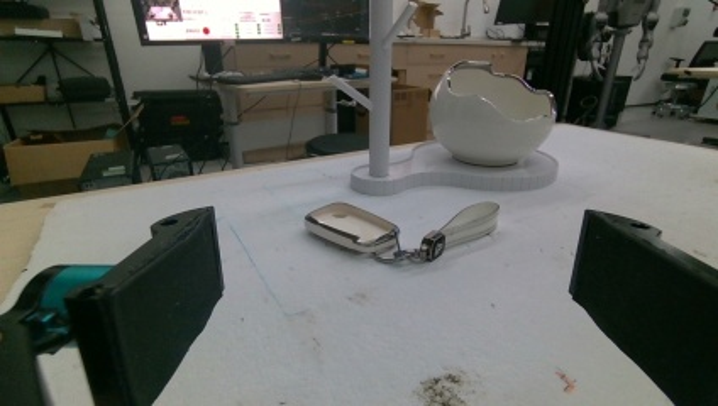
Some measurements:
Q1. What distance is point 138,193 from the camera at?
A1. It's roughly 35.7 centimeters from the lens.

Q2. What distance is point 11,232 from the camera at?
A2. It's roughly 29.7 centimeters from the lens.

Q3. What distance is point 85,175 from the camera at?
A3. It's roughly 127.3 centimeters from the lens.

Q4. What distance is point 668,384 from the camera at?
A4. It's roughly 6.6 centimeters from the lens.

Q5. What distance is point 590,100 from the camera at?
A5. It's roughly 354.8 centimeters from the lens.

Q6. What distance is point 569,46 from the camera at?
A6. It's roughly 202.9 centimeters from the lens.

